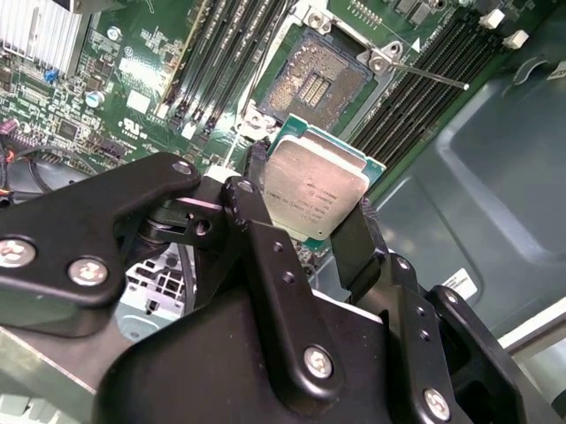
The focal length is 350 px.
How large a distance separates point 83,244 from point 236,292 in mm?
33

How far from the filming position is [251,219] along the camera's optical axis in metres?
0.097

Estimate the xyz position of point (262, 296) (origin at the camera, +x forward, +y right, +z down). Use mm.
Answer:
(74, -4, 18)

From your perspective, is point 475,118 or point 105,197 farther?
point 475,118

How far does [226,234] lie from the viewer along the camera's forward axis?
107 millimetres

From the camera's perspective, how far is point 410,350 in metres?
0.079

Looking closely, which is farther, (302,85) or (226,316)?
(302,85)

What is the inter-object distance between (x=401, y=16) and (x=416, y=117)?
64 millimetres

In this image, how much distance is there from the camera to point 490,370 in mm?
92

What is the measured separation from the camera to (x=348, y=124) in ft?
0.784

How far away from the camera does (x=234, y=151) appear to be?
0.828 ft

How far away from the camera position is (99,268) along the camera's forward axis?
0.063 metres

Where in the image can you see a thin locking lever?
(433,77)

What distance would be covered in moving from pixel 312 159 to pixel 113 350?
0.099 meters

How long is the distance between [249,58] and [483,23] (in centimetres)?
13.3

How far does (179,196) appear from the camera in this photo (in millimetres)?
101

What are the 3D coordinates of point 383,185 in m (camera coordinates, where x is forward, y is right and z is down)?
(0.267, 0.077, -0.019)
